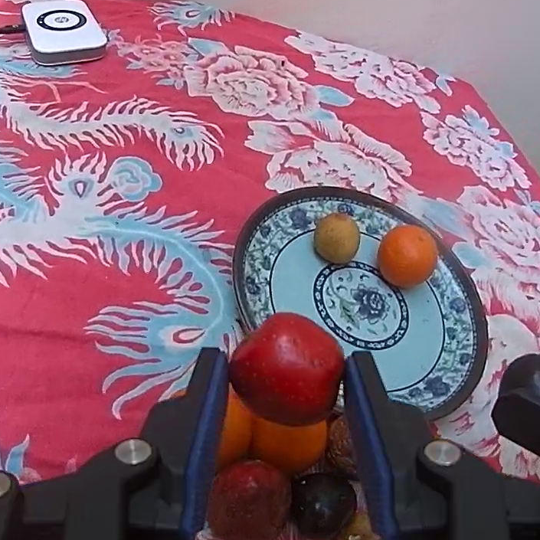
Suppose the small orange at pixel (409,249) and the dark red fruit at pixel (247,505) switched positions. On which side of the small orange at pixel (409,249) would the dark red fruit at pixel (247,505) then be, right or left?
right
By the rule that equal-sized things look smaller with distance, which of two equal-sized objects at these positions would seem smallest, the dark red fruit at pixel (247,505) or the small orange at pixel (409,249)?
the small orange
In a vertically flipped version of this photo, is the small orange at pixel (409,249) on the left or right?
right
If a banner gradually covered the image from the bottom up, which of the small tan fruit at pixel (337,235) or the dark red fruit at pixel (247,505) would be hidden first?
the dark red fruit
